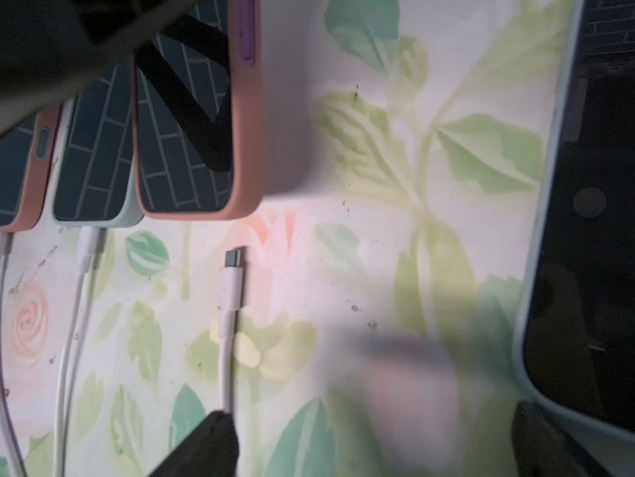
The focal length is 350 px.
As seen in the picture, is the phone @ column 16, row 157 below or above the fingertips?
above
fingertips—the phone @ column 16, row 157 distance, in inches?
11.0 inches
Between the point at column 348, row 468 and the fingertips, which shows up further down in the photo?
the point at column 348, row 468
